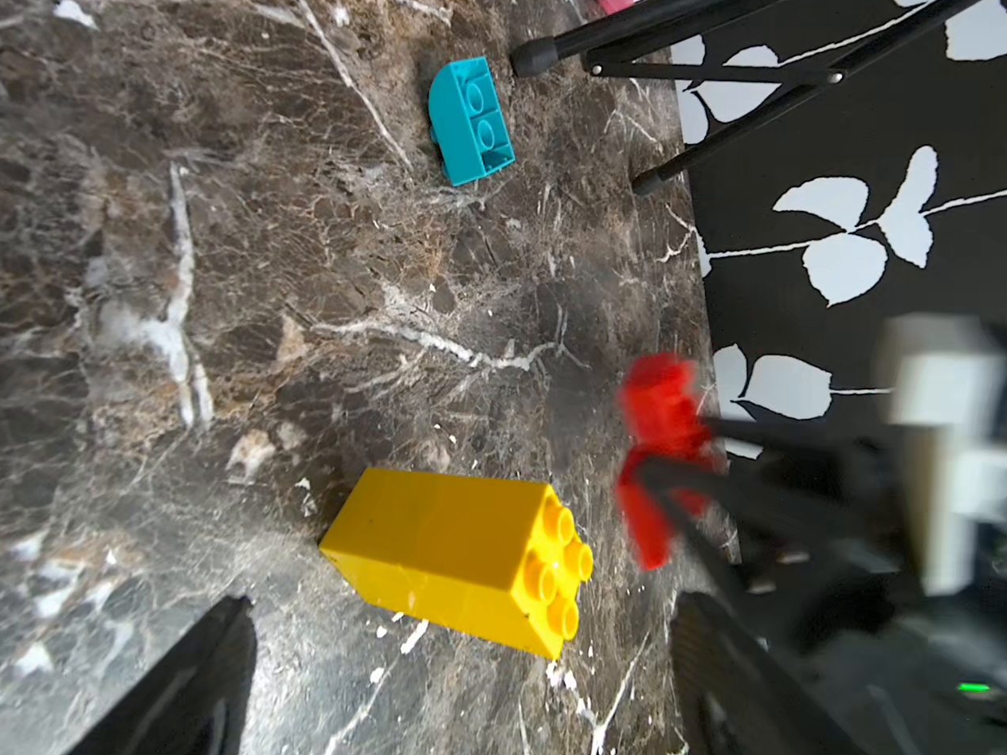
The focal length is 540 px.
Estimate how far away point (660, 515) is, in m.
0.247
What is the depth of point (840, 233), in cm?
63.5
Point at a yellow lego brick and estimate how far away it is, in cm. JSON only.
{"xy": [461, 551], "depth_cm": 15.0}
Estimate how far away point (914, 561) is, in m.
0.198
